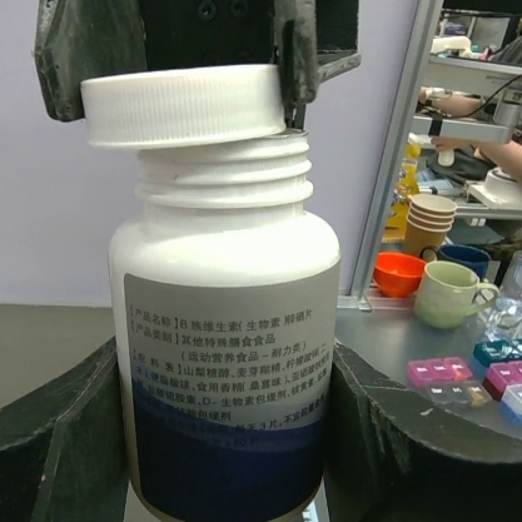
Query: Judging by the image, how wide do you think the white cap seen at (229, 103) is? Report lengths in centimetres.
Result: 1.2 centimetres.
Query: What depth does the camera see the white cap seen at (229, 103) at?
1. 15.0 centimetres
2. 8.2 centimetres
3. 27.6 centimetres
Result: 2. 8.2 centimetres
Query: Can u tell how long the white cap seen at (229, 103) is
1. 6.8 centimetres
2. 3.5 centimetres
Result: 2. 3.5 centimetres
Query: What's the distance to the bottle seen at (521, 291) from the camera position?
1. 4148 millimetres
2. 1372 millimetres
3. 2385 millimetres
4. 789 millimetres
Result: 4. 789 millimetres
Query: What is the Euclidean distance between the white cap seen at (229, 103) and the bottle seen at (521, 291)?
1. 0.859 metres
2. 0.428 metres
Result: 1. 0.859 metres
